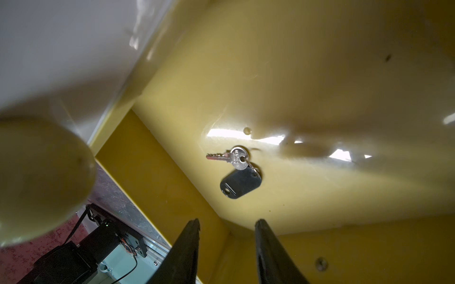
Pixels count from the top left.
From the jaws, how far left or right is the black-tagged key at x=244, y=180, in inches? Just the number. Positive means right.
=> 0.6
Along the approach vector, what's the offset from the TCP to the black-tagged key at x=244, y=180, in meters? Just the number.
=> 0.047
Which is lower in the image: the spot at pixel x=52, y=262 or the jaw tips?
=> the spot at pixel x=52, y=262
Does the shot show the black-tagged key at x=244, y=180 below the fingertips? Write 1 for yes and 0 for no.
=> 0
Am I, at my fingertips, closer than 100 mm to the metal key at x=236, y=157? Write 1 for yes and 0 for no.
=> 1
